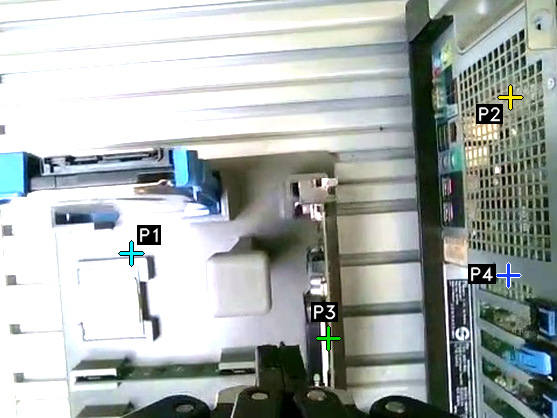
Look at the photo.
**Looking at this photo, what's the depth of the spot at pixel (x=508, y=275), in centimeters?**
25.2

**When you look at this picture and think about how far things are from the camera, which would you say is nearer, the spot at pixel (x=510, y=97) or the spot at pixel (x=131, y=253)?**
spot at pixel (x=510, y=97)

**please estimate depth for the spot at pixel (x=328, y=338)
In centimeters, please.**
27.4

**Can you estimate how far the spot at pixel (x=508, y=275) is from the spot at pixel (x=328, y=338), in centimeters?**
10.4

